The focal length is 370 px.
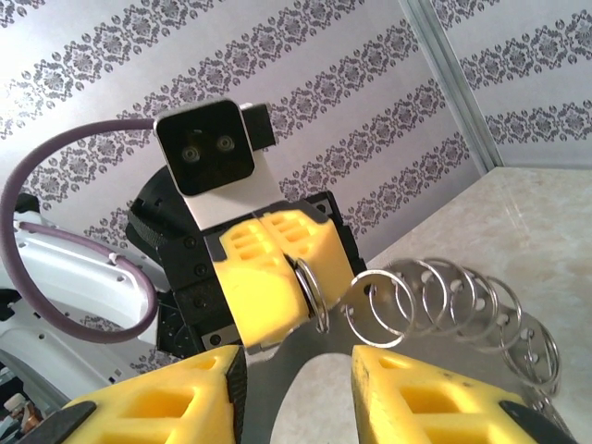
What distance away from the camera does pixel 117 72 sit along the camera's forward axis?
647mm

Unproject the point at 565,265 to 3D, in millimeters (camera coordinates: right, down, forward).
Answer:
(344, 51, 460)

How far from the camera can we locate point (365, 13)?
2.378 ft

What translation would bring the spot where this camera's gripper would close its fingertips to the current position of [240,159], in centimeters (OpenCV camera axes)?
(-2.9, -6.9, 9.3)

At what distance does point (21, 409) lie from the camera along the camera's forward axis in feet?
2.643

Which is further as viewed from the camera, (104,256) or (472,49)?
(472,49)

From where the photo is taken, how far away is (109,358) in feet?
1.353

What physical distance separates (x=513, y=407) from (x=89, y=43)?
30.56 inches

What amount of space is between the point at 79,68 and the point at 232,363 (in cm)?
72.9

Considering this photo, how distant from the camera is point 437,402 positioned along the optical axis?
7.2 cm

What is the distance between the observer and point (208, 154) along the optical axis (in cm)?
18.0

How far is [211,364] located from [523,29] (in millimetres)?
736

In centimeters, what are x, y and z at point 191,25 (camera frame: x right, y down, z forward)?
(-19.2, -36.6, 65.8)

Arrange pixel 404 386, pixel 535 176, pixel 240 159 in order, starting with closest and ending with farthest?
1. pixel 404 386
2. pixel 240 159
3. pixel 535 176

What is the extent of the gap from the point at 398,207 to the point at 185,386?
0.794m

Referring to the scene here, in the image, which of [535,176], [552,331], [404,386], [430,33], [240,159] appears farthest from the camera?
[430,33]

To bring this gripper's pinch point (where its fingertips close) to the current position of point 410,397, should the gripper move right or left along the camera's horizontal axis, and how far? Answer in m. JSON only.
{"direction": "right", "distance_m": 0.022}

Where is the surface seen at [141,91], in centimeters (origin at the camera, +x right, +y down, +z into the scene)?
(-28.2, -24.7, 66.1)

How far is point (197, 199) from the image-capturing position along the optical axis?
7.36 inches

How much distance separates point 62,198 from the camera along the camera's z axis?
664 mm

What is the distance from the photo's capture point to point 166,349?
0.990ft

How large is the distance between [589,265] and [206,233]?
0.479 m

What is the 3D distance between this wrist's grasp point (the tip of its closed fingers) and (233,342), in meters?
0.113

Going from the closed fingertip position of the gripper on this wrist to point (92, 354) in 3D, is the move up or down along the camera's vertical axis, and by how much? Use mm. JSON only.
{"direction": "down", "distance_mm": 107}

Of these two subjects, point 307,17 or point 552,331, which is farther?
point 307,17

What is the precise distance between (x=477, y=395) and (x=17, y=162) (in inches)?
31.14

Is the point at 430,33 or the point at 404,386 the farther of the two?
the point at 430,33
